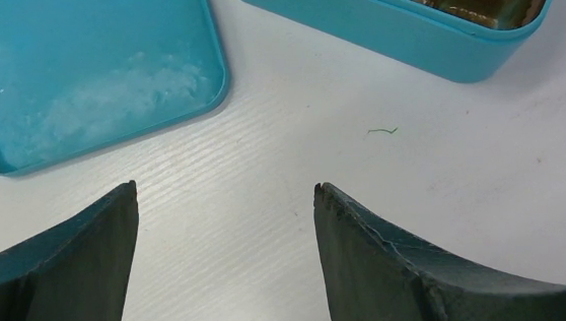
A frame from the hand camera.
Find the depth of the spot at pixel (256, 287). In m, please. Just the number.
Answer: 0.261
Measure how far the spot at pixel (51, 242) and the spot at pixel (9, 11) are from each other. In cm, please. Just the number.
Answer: 30.9
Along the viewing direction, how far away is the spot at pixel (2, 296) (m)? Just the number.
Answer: 0.058
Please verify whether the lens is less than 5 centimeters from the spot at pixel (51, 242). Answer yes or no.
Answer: No
